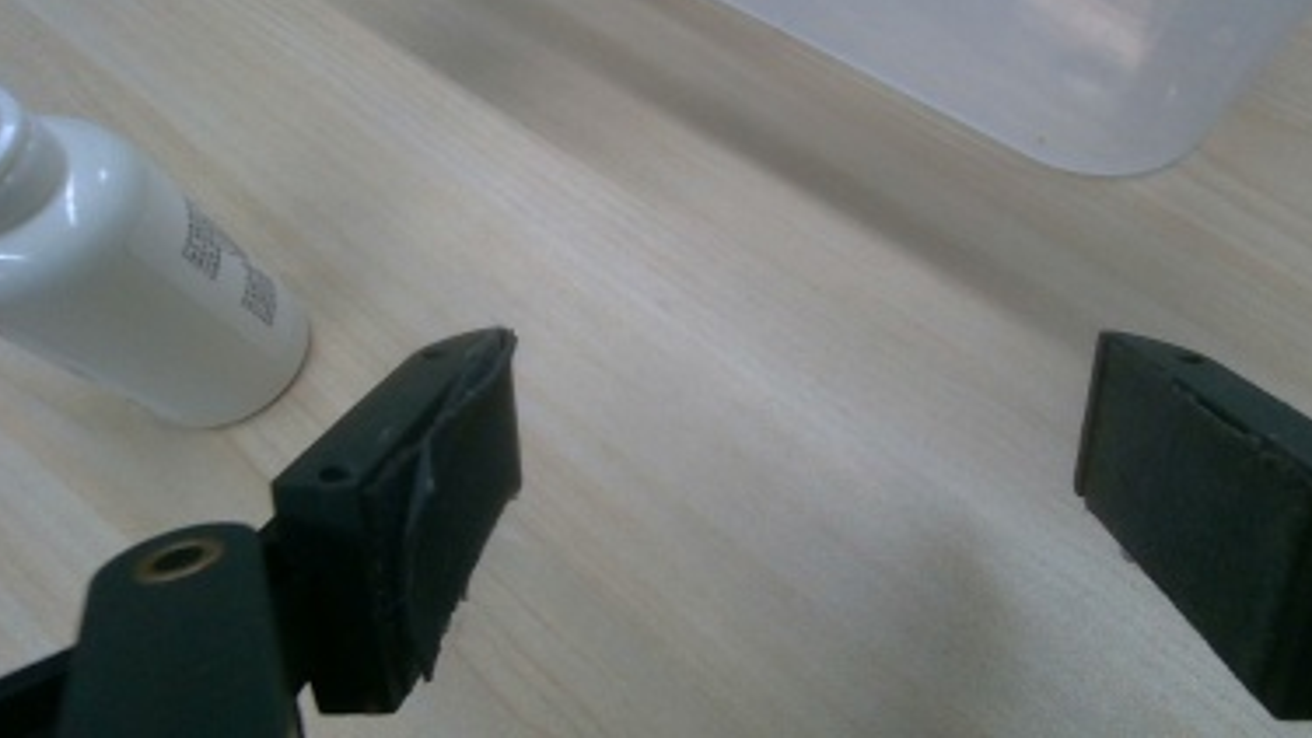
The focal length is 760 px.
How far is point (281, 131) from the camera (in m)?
0.170
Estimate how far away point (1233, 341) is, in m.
0.144
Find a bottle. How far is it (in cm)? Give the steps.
Position in the image: (134, 295)
Opposite edges: (74, 369), (167, 180)
Apparent size = sqrt((167 - 74)^2 + (369 - 180)^2) = 211 px
True size ≈ 3.1 cm
Depth = focal length * true size / apparent size = 760 * 3.1 / 211 = 11.2 cm
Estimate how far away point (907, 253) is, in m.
0.154
